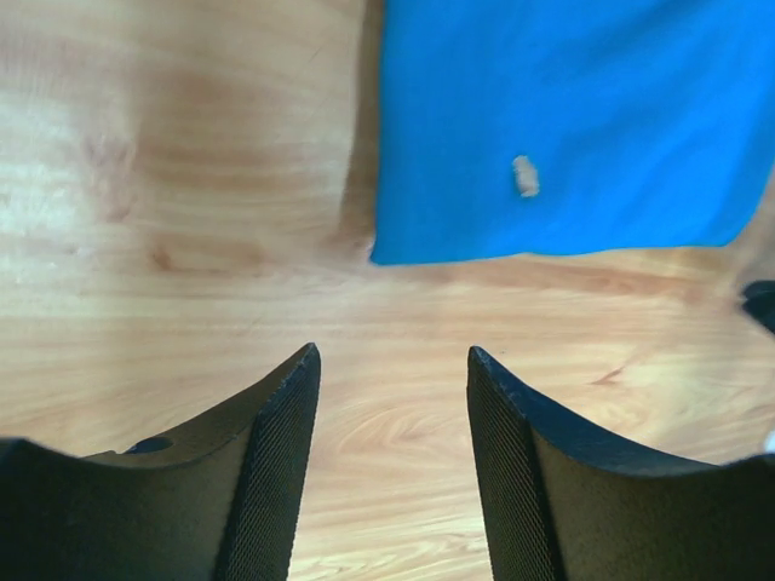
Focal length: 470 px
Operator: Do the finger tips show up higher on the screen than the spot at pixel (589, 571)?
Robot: yes
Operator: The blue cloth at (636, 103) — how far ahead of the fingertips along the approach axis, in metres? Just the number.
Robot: 0.112
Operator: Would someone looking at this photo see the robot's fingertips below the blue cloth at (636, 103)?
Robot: yes
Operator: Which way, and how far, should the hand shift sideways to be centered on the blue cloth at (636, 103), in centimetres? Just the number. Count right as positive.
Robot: +10.4
